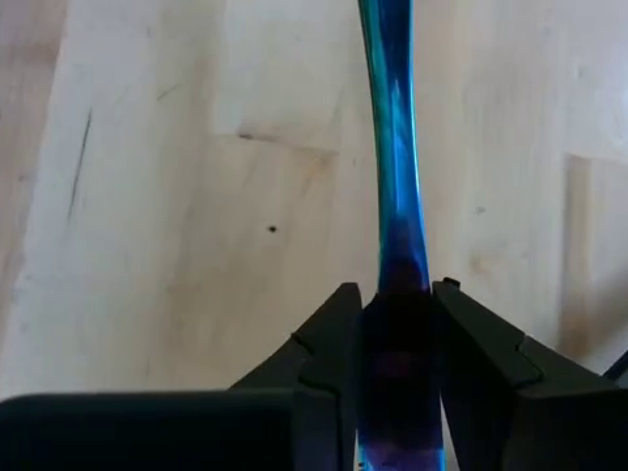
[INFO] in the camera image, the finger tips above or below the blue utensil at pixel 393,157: below
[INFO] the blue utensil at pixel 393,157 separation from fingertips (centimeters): 4
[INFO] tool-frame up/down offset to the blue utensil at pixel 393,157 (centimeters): 4 up
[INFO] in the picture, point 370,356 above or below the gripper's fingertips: below
